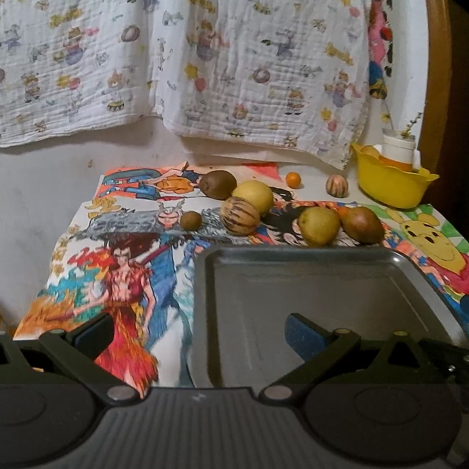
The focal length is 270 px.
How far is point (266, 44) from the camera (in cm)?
39.6
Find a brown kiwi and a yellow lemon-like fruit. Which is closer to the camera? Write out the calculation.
Brown kiwi: at (218, 184), depth ≈ 42.9 cm
Yellow lemon-like fruit: at (255, 192), depth ≈ 38.5 cm
Depths: 38.5 < 42.9
Closer: yellow lemon-like fruit
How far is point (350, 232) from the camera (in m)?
0.357
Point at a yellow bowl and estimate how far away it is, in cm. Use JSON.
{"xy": [396, 188], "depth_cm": 42.9}
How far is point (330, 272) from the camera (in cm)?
29.8
